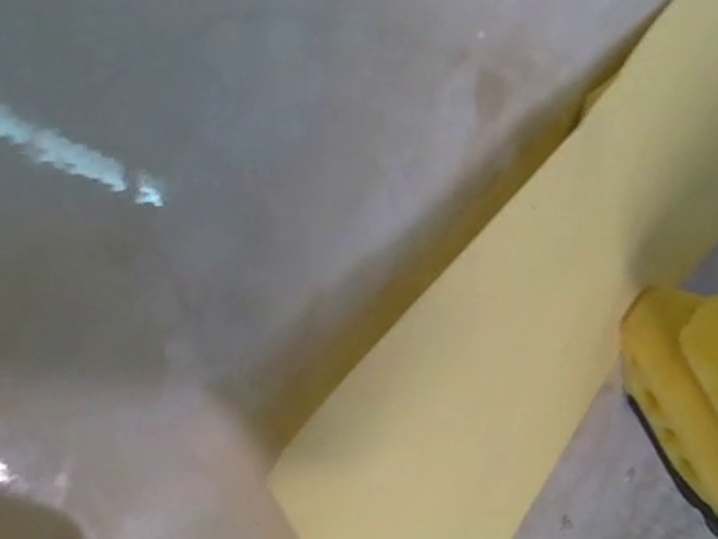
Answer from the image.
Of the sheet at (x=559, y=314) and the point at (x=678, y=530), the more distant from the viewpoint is the point at (x=678, y=530).
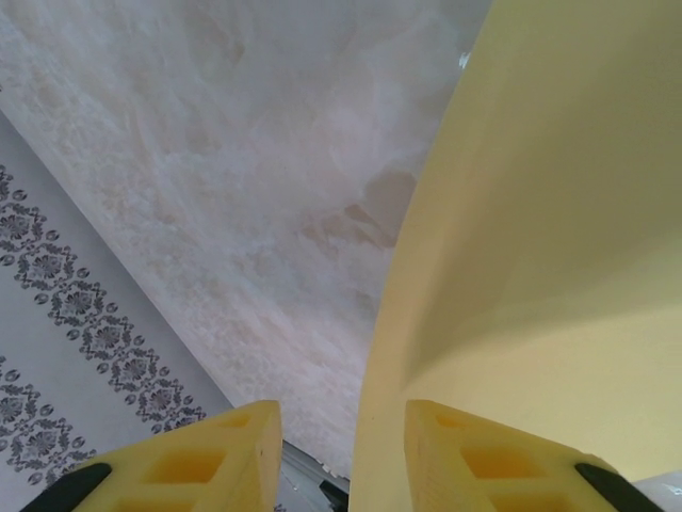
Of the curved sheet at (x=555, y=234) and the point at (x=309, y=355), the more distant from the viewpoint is the point at (x=309, y=355).
